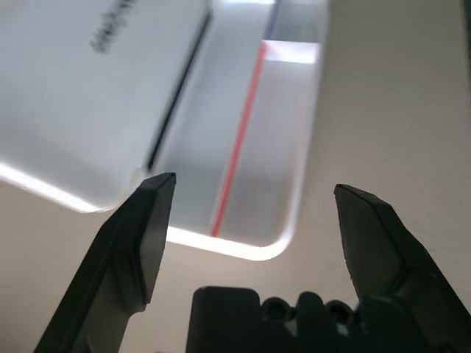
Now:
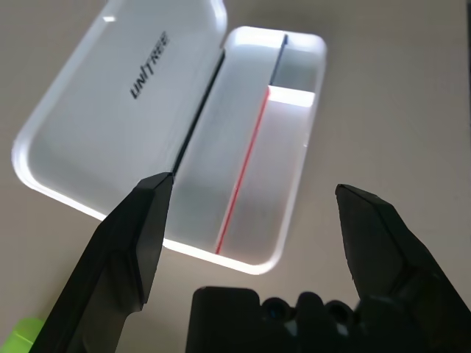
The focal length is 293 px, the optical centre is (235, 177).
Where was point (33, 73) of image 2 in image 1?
out of view
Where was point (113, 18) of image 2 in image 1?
out of view
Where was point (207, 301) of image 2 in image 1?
on the gripper
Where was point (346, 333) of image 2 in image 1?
on the gripper
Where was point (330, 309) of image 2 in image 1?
on the gripper
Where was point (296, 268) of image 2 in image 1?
hidden
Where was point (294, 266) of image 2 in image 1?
hidden
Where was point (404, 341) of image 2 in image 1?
on the gripper
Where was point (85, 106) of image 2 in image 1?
out of view
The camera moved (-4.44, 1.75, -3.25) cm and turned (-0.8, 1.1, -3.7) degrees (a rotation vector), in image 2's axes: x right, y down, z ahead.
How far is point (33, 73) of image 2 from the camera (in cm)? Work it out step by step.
Match in image 1: out of view, so can't triangulate
Estimated depth ≈ 30.3 cm
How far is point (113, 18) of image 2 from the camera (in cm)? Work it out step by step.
Match in image 1: out of view, so can't triangulate
Estimated depth ≈ 15.7 cm
